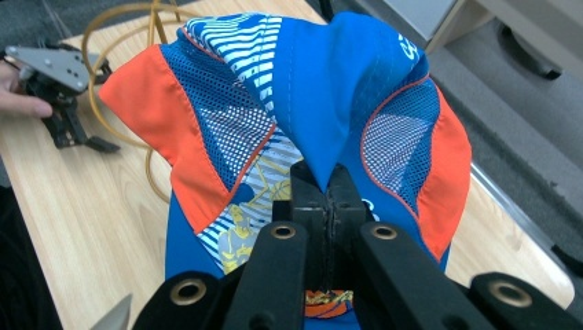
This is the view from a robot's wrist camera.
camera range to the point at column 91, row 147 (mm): 408
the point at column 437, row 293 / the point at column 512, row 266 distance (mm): 507
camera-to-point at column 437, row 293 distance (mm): 52
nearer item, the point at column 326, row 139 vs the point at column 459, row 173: point at column 326, row 139
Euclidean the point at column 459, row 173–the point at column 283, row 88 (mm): 94
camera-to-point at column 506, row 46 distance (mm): 1642
